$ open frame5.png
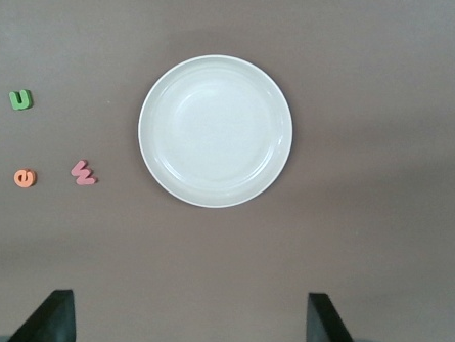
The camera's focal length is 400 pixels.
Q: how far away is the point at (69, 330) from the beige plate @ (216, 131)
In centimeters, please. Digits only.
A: 40.1
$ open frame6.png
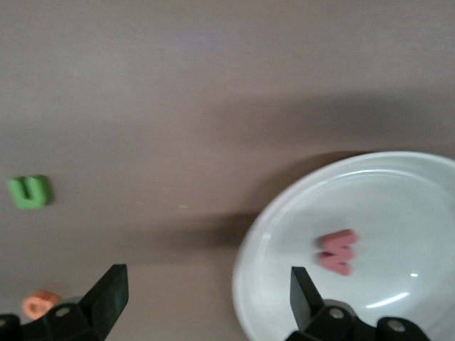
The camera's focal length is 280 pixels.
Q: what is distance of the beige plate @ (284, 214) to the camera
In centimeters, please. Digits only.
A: 19.7
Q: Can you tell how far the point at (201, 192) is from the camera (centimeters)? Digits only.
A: 20.7
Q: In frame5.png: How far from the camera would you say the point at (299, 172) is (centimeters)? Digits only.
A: 54.9
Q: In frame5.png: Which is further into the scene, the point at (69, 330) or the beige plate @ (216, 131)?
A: beige plate @ (216, 131)
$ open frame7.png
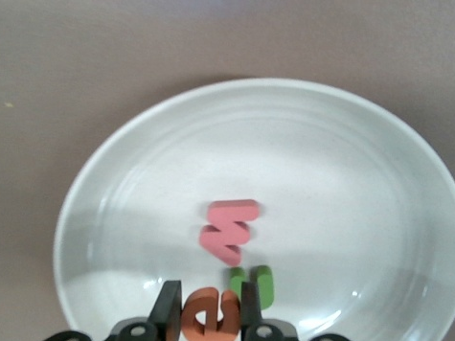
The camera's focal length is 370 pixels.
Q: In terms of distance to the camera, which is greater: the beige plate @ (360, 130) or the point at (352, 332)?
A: point at (352, 332)
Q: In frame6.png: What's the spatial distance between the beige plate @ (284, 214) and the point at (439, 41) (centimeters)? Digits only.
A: 14.7
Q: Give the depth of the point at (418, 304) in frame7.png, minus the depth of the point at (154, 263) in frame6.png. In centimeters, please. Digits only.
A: -3.6
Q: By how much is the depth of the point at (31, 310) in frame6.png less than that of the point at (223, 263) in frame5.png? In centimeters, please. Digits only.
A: 34.4
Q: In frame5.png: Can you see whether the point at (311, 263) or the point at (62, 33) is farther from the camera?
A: point at (311, 263)
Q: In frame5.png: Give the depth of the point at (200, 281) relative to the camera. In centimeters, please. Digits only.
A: 58.8
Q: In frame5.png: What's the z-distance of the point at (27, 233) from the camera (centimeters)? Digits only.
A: 56.5
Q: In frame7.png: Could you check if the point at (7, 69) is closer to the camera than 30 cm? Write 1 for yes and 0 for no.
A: 1
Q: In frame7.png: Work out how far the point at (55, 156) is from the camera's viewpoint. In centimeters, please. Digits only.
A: 18.6
